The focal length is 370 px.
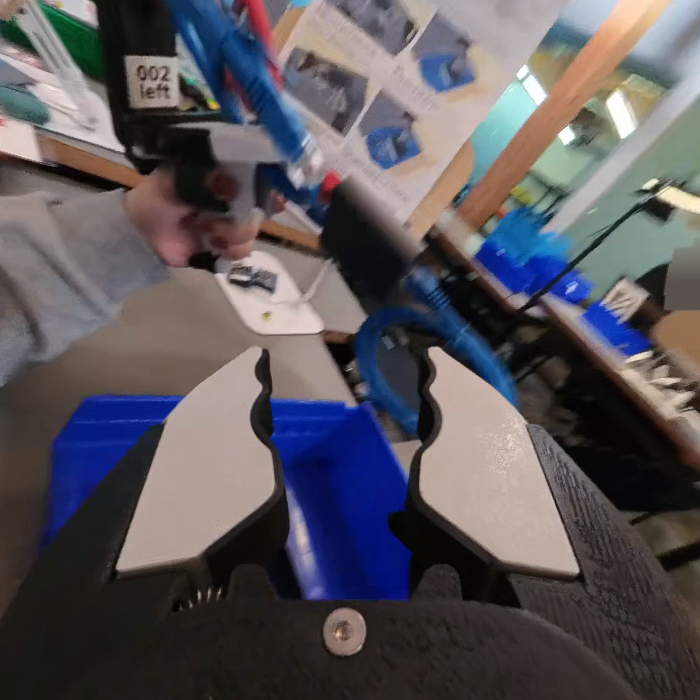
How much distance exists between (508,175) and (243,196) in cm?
295.8

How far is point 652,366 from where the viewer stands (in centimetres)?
165.6

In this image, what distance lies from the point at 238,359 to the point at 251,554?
0.208 feet

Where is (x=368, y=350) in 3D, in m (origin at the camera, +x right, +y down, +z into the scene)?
(0.013, 0.002, 0.253)

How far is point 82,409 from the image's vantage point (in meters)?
0.260

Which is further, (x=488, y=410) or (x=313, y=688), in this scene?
(x=488, y=410)

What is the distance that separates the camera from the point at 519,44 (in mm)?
516

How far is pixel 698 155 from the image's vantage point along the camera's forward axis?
125.27 inches

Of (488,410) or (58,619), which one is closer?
(58,619)

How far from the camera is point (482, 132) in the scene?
4.208m

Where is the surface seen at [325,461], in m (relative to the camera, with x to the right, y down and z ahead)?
(-0.031, 0.145, 0.467)

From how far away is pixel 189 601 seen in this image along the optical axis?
58 millimetres

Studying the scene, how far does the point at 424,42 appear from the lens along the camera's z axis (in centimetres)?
53.3

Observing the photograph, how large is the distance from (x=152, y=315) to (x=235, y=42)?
14.97 inches

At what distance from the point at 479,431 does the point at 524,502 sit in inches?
0.81

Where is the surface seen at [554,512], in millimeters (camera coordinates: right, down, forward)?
(39, 31, 68)

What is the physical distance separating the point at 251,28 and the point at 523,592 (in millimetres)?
261

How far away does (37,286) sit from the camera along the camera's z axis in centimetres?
26.0

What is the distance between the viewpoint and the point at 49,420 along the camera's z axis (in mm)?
327

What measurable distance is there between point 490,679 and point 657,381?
2.007 m
